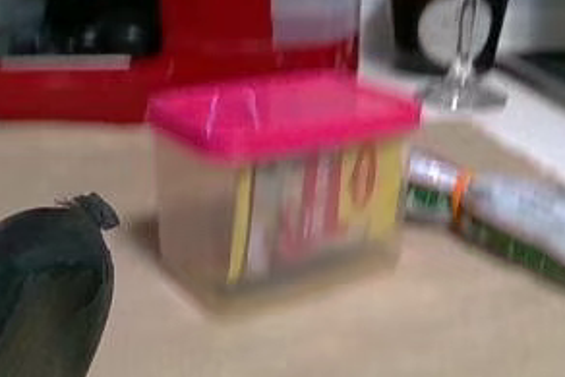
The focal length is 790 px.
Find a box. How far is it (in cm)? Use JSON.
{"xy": [279, 169], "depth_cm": 25.3}
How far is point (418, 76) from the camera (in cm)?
60.3
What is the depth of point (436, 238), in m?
0.320
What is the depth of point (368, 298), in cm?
27.4
